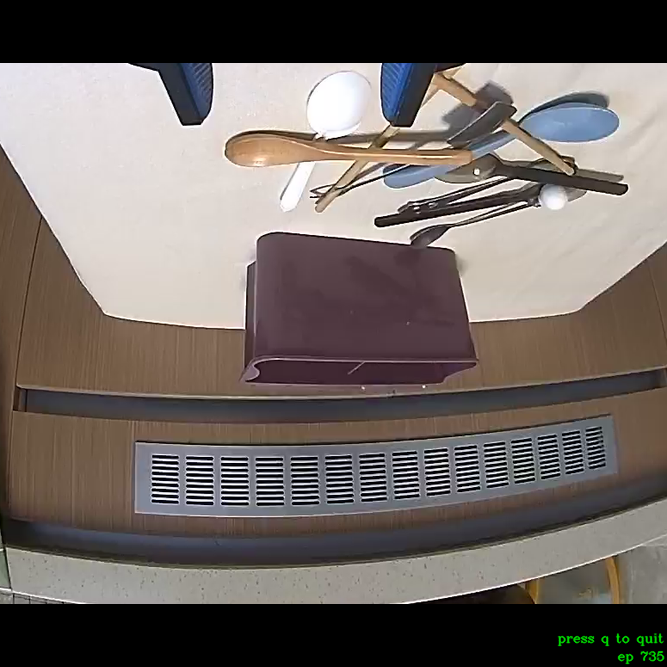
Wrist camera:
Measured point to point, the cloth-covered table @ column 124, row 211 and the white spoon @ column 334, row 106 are 18.7 cm apart.
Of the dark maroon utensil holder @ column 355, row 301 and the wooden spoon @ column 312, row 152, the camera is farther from the dark maroon utensil holder.
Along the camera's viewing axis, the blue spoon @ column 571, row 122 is 28.4 cm out.
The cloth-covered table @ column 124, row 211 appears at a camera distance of 36.7 cm.
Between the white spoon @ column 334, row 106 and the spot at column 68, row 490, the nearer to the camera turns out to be the white spoon @ column 334, row 106.
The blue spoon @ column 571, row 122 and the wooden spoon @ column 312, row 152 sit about 16.3 cm from each other.
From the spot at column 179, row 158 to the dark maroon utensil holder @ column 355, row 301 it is 17.5 cm.
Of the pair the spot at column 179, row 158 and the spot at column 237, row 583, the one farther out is the spot at column 237, row 583.
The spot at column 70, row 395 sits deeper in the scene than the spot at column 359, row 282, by 13.4 cm.
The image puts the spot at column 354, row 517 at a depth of 56.6 cm.
